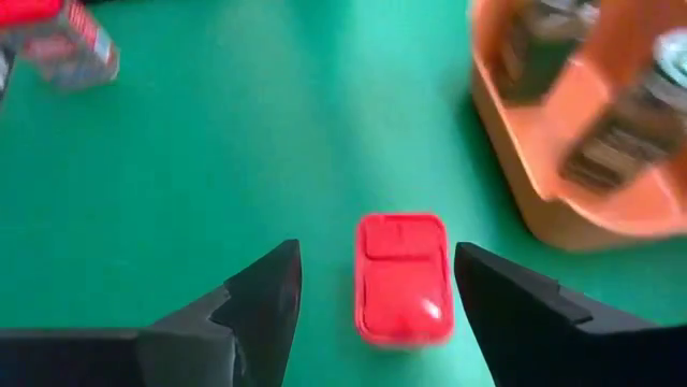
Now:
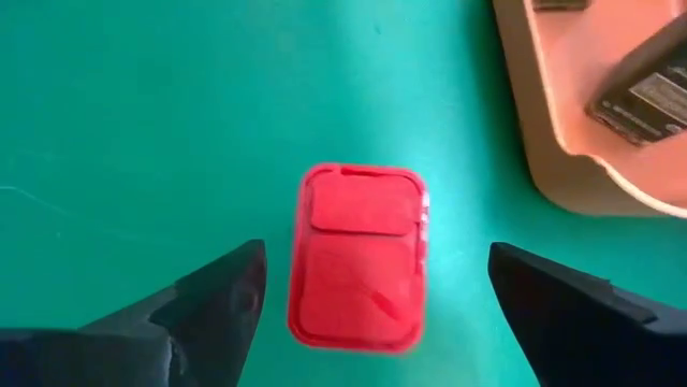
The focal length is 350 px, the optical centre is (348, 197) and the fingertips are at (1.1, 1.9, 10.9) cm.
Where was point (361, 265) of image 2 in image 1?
[404, 279]
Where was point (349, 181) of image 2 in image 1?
[390, 223]
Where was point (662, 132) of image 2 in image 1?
[617, 184]
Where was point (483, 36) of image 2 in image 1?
[473, 132]
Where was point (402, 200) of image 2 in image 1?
[431, 232]
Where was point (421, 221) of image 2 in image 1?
[446, 245]
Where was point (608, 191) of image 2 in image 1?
[578, 222]
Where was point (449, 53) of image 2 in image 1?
[449, 144]
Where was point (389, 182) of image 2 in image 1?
[418, 223]
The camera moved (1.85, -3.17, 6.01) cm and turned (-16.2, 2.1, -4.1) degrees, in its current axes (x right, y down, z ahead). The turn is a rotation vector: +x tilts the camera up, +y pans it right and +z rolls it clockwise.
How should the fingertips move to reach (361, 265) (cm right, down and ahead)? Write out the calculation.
Same point in image 1: (404, 279)
Lens distortion: small
Corrected for the turn = (404, 279) rotated by (16.2, -2.1, 4.1) degrees = (387, 182)
Parallax in y = 182 - 265 = -83 px
Pixels from centre = 182 - 197 = -15 px
Depth = (focal length * move down - pixels from centre * move ahead) / parallax = (350 * (-3.17) - (-15) * 6.01) / (-83) = (-1109.5 - (-90.15)) / (-83) = -1019.35 / (-83) = 12.3 cm
Right of the camera = (x - centre x) * depth / focal length = (361 - 348) * 12.3 / 350 = 0.5 cm
Down from the camera = (y - centre y) * depth / focal length = (265 - 197) * 12.3 / 350 = 2.4 cm
Offset = (right, down, depth) - fingertips = (0.5, 2.4, 12.3) - (1.1, 1.9, 10.9) = (-0.6, 0.5, 1.4) cm
Is that point where the fingertips would close? maybe
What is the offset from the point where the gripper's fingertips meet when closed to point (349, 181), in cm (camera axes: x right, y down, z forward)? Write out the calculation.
Same point in image 1: (390, 223)
Lens distortion: small
Corrected for the turn = (390, 223) rotated by (16.2, -2.1, 4.1) degrees = (379, 126)
Parallax in y = 126 - 181 = -55 px
Pixels from centre = 126 - 197 = -71 px
Depth = (focal length * move down - pixels from centre * move ahead) / parallax = (350 * (-3.17) - (-71) * 6.01) / (-55) = (-1109.5 - (-426.71)) / (-55) = -682.79 / (-55) = 12.4 cm
Right of the camera = (x - centre x) * depth / focal length = (349 - 348) * 12.4 / 350 = 0.0 cm
Down from the camera = (y - centre y) * depth / focal length = (181 - 197) * 12.4 / 350 = -0.6 cm
Offset = (right, down, depth) - fingertips = (0.0, -0.6, 12.4) - (1.1, 1.9, 10.9) = (-1.1, -2.5, 1.5) cm
Is that point where the fingertips would close? no
